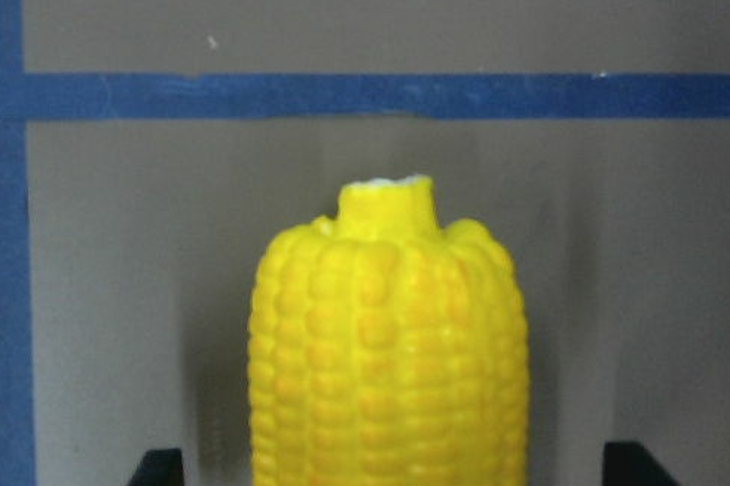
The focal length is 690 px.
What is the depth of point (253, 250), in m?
0.15
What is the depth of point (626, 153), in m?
0.15
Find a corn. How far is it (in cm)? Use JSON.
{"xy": [388, 378], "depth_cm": 11.1}
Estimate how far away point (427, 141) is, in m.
0.15
